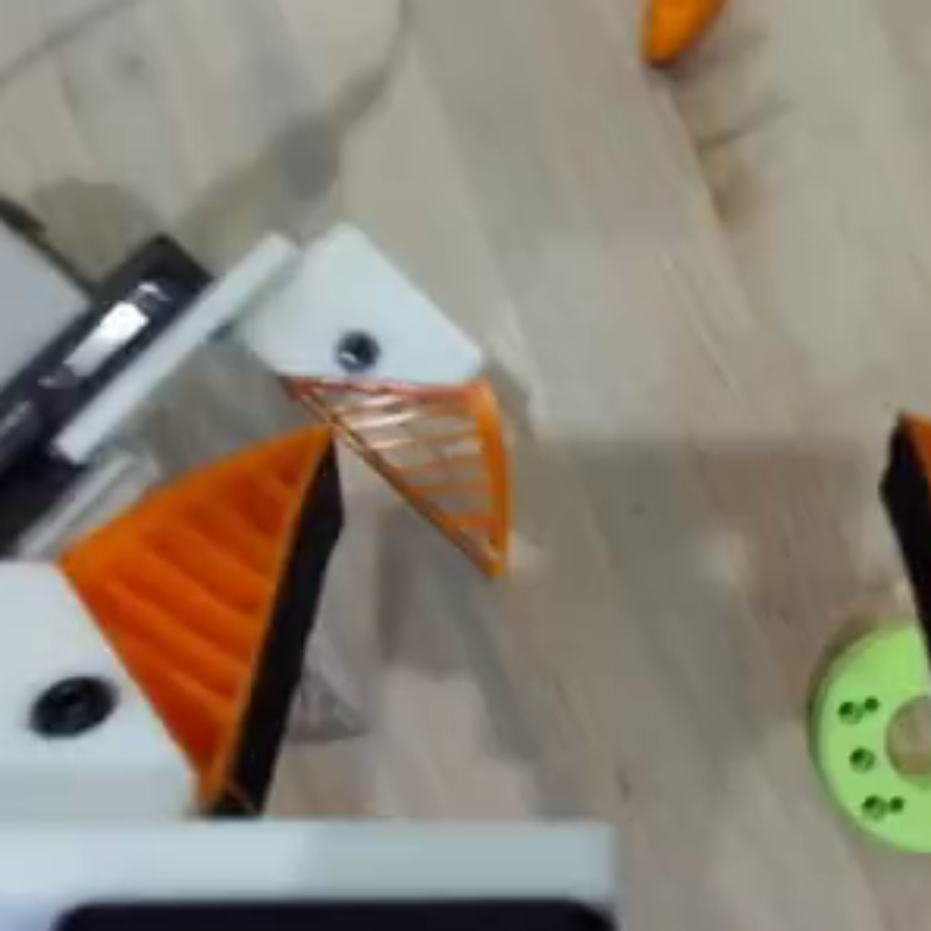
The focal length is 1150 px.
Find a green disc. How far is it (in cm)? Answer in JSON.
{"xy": [885, 778], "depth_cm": 44.8}
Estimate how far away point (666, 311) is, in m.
0.469
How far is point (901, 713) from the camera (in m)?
0.468
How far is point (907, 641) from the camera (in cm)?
45.0
